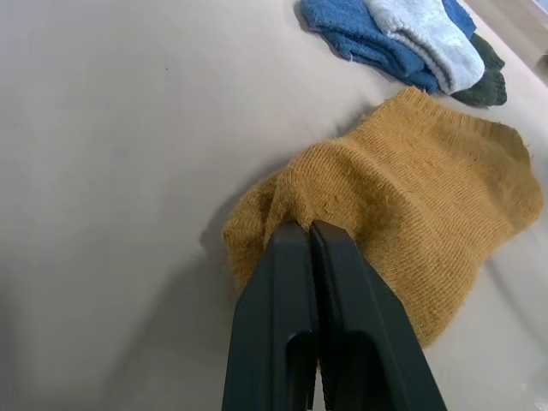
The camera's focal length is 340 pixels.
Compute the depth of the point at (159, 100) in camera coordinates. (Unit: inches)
About 5.2 in.
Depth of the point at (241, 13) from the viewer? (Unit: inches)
About 7.6 in.
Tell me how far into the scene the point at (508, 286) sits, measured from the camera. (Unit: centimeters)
About 16.5 cm.
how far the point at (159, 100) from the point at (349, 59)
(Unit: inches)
About 5.1 in.
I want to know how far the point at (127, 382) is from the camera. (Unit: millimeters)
About 85 mm.
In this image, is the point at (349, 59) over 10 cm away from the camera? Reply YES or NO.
YES.
